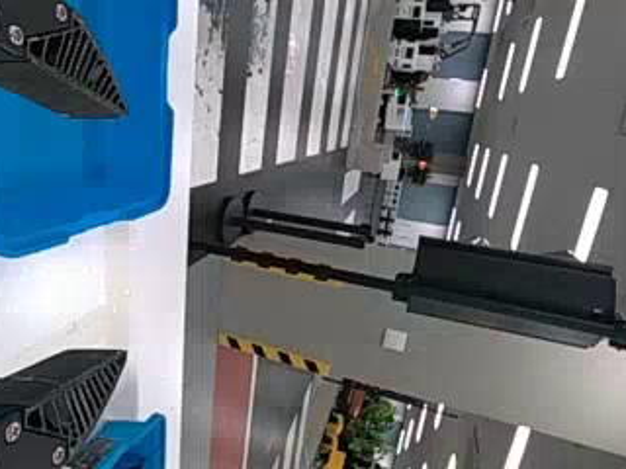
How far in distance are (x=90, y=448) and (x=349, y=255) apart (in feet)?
8.012

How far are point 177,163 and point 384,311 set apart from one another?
2.109 m

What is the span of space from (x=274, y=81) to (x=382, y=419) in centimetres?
965.7

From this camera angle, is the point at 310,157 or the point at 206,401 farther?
the point at 310,157

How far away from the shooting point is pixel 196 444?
2940 mm

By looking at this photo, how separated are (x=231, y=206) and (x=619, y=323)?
79.52 inches

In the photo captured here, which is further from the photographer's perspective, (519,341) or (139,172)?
(519,341)

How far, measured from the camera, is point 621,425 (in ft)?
7.832

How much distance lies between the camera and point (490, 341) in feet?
8.064

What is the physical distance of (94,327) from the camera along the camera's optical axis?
0.524 meters

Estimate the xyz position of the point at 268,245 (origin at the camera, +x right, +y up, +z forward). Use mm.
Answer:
(-304, -73, 2864)

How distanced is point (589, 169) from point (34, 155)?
4.934 m

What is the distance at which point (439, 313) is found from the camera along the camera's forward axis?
1839mm

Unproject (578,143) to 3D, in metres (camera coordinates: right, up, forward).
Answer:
(2.821, 0.976, 4.740)

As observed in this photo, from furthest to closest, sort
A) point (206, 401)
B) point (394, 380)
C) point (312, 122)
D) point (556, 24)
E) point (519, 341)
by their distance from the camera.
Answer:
point (556, 24) → point (312, 122) → point (206, 401) → point (394, 380) → point (519, 341)

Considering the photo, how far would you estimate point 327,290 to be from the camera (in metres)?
2.632

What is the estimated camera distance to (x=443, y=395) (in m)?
2.608

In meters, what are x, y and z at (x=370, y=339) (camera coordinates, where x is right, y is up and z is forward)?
(0.347, -0.644, 2.638)

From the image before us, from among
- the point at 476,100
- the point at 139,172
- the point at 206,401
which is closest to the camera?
the point at 139,172

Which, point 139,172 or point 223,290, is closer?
point 139,172

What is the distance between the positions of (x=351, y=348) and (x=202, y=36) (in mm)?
1975

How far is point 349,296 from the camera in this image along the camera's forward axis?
260.7 centimetres

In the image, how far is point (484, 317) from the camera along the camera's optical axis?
179.5cm
